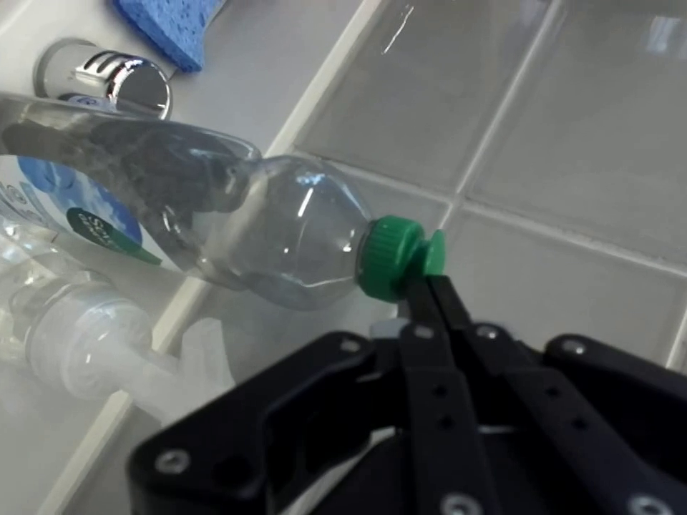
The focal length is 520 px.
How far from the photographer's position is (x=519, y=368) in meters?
0.11

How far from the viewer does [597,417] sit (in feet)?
0.30

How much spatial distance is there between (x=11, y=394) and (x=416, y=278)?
8.72 inches

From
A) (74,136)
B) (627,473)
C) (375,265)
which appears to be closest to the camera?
(627,473)

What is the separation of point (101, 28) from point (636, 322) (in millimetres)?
297

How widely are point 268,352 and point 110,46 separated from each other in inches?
7.64

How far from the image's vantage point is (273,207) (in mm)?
176

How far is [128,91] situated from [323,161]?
0.10 m

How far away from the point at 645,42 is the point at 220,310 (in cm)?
24.5

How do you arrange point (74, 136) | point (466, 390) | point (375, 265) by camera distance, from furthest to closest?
point (74, 136), point (375, 265), point (466, 390)

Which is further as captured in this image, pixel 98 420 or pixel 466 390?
pixel 98 420

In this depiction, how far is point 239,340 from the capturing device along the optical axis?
0.25 metres

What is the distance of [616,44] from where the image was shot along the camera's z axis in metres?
0.26

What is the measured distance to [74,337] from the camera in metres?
0.18

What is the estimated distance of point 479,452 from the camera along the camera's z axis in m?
0.08

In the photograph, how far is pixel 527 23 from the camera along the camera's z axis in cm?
28.4

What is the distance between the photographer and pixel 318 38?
31.2 cm

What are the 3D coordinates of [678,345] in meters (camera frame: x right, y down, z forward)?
(0.125, 0.033, 0.200)

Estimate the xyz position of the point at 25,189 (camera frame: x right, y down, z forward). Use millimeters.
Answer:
(-132, -28, 214)

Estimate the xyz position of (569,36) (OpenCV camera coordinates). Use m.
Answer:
(0.116, -0.114, 0.273)

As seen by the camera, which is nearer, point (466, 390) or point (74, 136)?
point (466, 390)

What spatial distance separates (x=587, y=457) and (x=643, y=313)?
15.3cm
